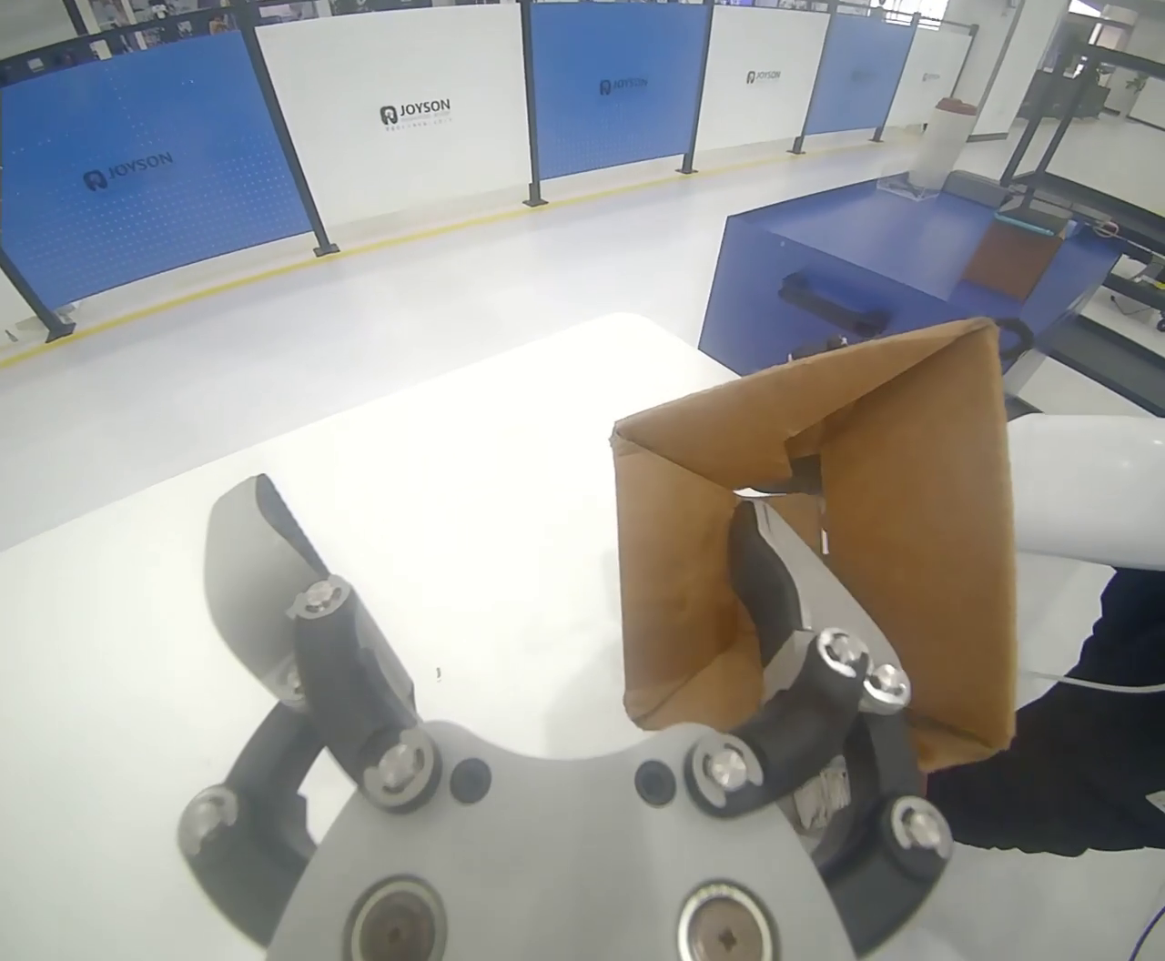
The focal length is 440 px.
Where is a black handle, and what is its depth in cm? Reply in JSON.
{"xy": [795, 288], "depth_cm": 57.1}
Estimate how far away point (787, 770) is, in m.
0.064
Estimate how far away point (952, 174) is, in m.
0.794
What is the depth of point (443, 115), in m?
2.430
